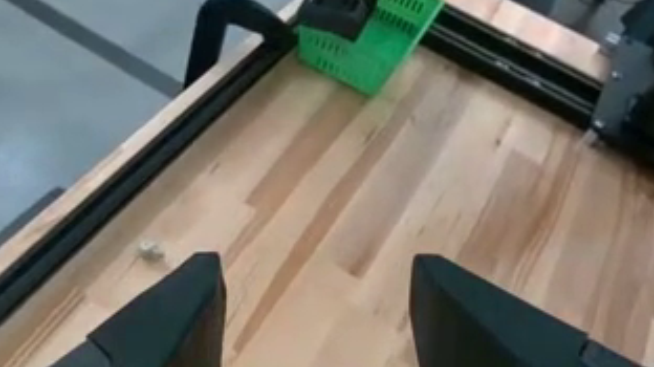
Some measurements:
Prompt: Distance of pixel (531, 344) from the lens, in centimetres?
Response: 8 cm

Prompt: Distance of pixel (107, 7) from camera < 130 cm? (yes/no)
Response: no

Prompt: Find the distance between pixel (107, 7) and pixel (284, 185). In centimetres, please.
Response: 165 cm

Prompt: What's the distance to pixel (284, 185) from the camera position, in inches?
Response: 23 in

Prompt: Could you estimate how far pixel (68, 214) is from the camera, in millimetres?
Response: 481 mm

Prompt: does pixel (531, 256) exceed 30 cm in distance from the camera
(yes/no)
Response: yes

